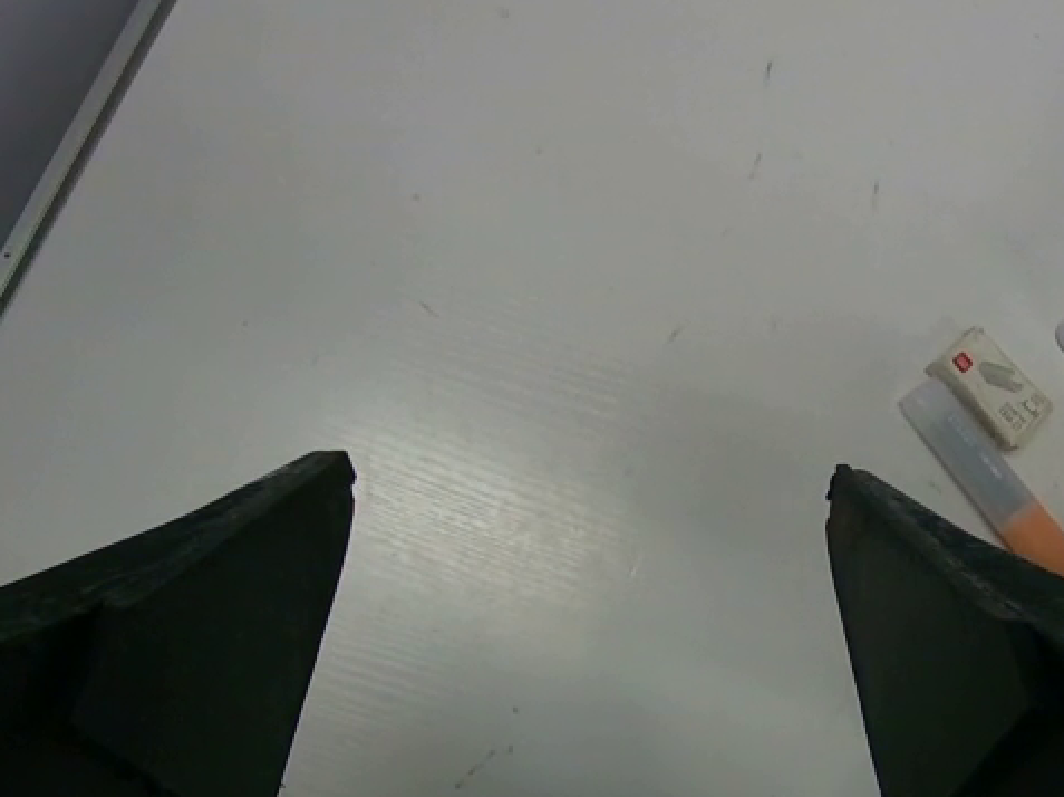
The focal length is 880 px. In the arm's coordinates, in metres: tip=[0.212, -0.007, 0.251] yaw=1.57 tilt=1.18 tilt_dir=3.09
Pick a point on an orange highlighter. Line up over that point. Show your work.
Orange highlighter: at (944, 425)
Going straight down, the gripper lands at: (533, 583)
Gap right in the image ≈ 0.189 m
Gap up in the image ≈ 0.074 m
Image right, in the arm's axes = (cos(yaw), sin(yaw)) = (cos(1.57), sin(1.57)) = (0.001, 1.000)
Image up, in the arm's axes = (-sin(yaw), cos(yaw)) = (-1.000, 0.001)
Move = gap right × image right + gap up × image up = 0.189 × (0.001, 1.000) + 0.074 × (-1.000, 0.001) = (-0.074, 0.189) m
Goal = tip + move = (0.212, -0.007) + (-0.074, 0.189) = (0.138, 0.182) m
Length of the move = √((-0.074)² + 0.189²) = 0.203 m
Lined up before moving (within 0.02 m)? 0.203 ≥ 0.02, so no
